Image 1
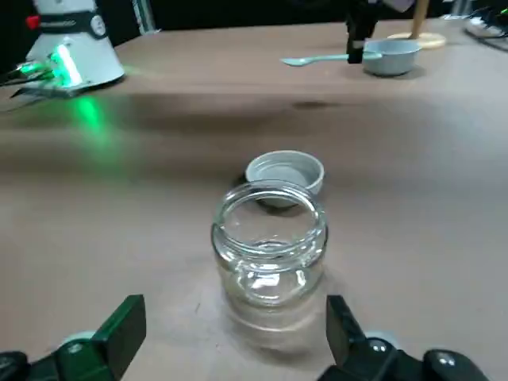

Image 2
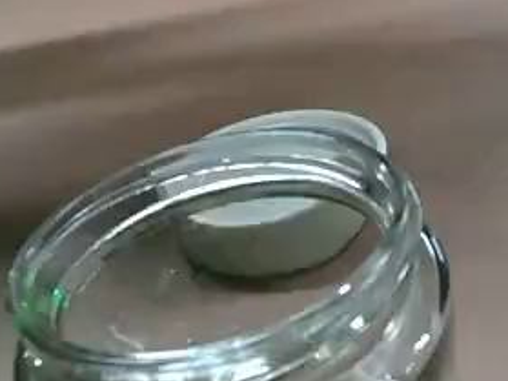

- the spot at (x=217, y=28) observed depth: 507 millimetres
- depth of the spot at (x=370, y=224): 225 millimetres
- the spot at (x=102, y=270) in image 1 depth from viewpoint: 270 millimetres
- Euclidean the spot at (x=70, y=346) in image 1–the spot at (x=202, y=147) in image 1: 361 millimetres
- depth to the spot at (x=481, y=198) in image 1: 307 millimetres
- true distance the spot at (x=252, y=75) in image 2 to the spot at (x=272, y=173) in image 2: 225 millimetres
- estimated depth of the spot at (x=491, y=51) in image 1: 699 millimetres
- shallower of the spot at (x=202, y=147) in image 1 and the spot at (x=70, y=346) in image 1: The spot at (x=70, y=346) in image 1
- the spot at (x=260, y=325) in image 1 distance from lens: 218 millimetres
